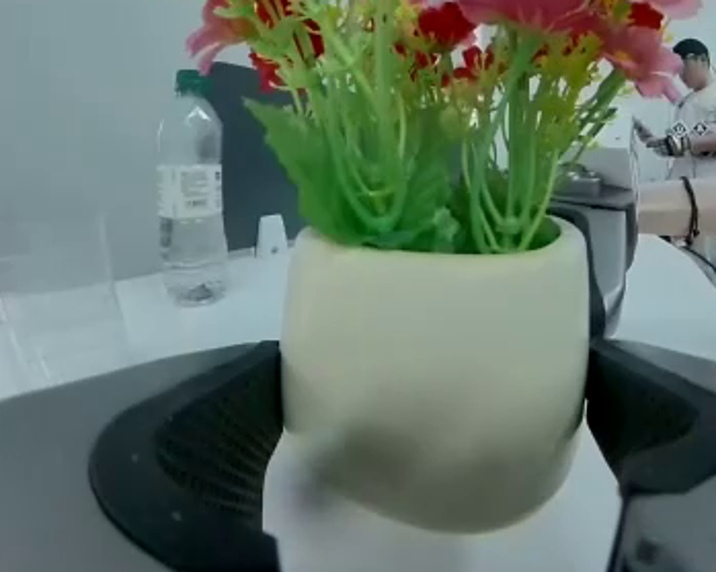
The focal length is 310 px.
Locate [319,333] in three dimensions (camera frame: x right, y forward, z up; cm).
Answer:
(-1.0, 8.6, -1.2)

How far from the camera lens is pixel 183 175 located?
274 mm

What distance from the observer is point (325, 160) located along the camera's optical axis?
8.2 cm

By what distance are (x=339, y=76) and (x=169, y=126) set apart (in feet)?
0.89

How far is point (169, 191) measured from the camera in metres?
0.28

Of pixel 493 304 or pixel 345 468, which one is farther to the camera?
pixel 345 468

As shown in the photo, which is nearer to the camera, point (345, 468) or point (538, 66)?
point (538, 66)

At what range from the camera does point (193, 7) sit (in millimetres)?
440

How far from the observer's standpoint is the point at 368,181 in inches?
3.21

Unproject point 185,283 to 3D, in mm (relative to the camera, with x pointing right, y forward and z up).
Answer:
(-166, 302, -4)

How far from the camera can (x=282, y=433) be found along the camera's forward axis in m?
0.11

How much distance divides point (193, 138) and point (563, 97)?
305 mm

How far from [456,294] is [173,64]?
685 mm

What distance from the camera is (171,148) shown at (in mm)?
264

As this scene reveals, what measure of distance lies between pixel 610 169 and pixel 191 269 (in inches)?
13.91

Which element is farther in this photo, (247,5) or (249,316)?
(249,316)

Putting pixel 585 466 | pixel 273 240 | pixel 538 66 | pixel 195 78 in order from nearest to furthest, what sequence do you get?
pixel 538 66, pixel 585 466, pixel 195 78, pixel 273 240

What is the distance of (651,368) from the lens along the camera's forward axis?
6.1 cm

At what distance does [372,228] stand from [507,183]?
0.04 m

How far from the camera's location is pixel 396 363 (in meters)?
0.08

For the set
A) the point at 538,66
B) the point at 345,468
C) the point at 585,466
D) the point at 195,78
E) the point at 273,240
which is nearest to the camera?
the point at 538,66

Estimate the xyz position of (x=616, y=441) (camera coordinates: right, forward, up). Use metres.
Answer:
(0.073, 0.074, -0.054)
